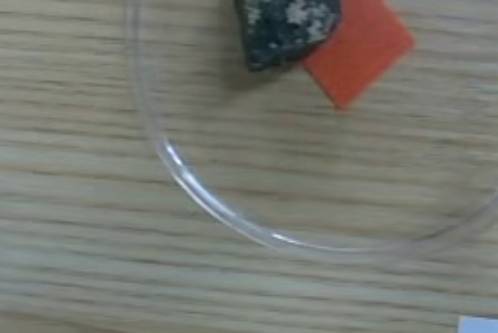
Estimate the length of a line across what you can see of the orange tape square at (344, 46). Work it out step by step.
True span ≈ 2.1 cm
Edges: (311, 76), (389, 8)
Span in the image = √((389 - 311)² + (76 - 8)²) = 103 px
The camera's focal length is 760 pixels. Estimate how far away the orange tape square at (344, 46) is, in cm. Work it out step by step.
Depth = focal length × true span / span in the image = 760 × 2.1 / 103 = 15.5 cm
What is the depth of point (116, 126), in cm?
16.3
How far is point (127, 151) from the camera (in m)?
0.16
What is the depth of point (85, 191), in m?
0.17
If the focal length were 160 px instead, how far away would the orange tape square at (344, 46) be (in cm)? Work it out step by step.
Depth = focal length × true span / span in the image = 160 × 2.1 / 103 = 3.3 cm
